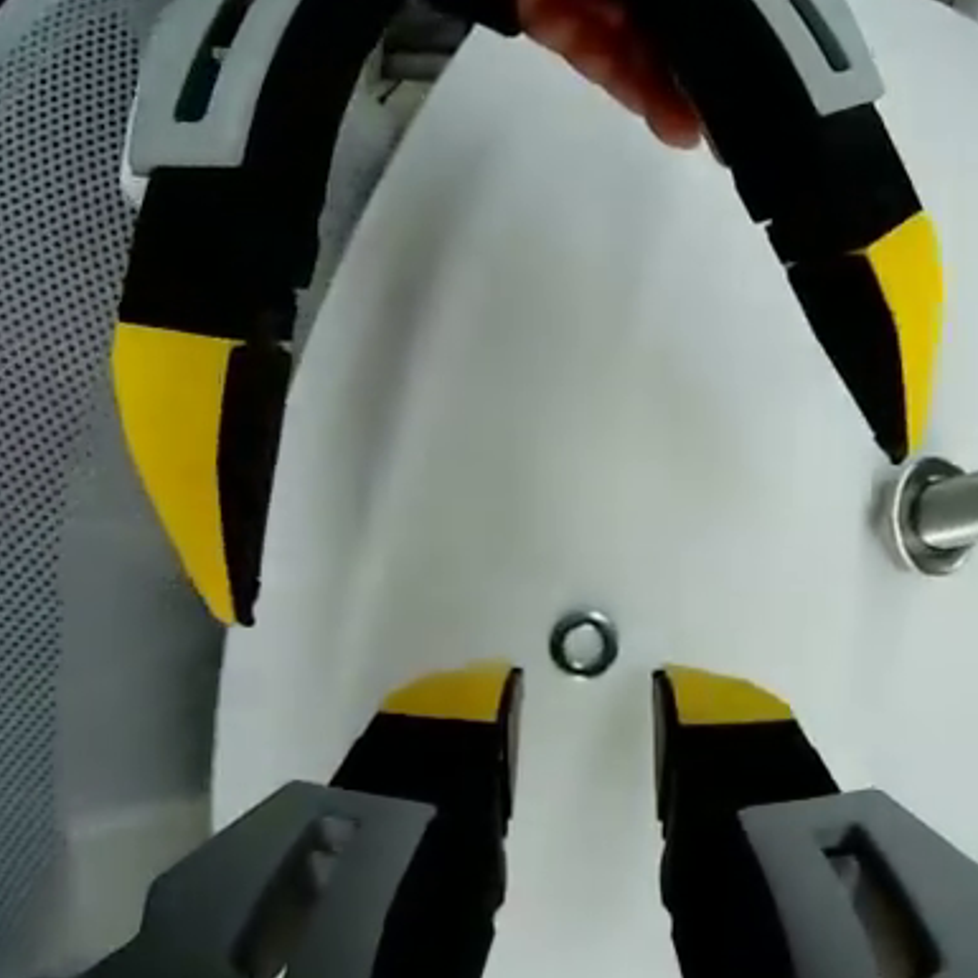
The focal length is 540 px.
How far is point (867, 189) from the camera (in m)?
0.073
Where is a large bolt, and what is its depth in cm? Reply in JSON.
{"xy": [943, 511], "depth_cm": 11.7}
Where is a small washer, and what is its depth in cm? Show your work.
Location: (582, 641)
Opposite edges: (549, 643), (616, 643)
Size in the image = 616 - 549 = 67 px
Actual size ~ 1.8 cm
Depth = focal length * actual size / size in the image = 540 * 1.8 / 67 = 14.5 cm
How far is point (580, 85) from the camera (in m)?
0.195
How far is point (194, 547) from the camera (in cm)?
6.8
